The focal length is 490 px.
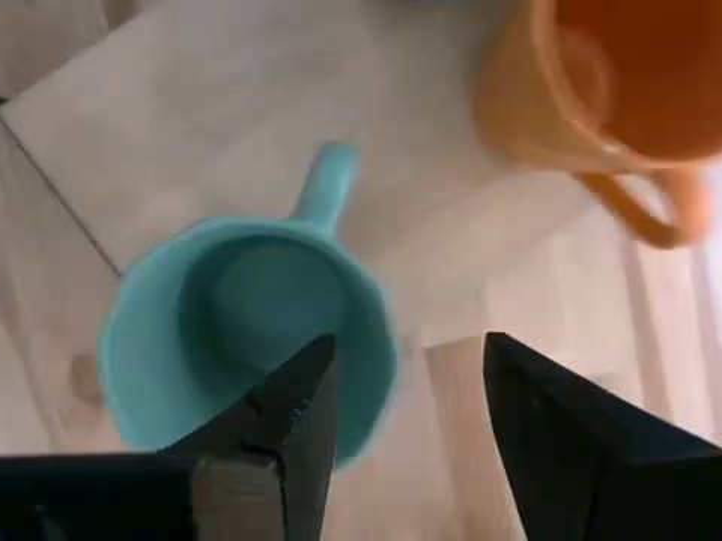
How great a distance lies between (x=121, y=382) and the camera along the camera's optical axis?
0.15 metres

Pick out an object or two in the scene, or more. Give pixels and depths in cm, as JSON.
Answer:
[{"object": "orange mug", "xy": [647, 75], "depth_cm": 21.4}, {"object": "teal mug", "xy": [248, 338], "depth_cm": 19.4}]

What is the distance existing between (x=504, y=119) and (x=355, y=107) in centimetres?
7.1

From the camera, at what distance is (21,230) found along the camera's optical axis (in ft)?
0.90

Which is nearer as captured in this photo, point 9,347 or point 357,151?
point 357,151

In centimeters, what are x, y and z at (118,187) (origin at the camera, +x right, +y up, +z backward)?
(-11.4, 3.9, -23.1)

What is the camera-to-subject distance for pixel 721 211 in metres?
0.30

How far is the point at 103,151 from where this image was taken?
22.9 cm

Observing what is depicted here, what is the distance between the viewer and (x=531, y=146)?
7.88 inches

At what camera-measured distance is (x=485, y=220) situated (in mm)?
246

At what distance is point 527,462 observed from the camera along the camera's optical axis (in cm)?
8.3

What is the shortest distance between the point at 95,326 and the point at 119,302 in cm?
16.7

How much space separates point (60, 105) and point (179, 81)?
0.06 m

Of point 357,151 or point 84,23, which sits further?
point 84,23

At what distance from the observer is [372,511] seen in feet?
1.00

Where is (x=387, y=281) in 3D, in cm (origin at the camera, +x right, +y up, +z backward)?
(1.3, -0.6, -24.5)

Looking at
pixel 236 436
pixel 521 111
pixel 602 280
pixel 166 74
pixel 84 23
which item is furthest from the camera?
pixel 602 280

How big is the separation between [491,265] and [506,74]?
0.10m
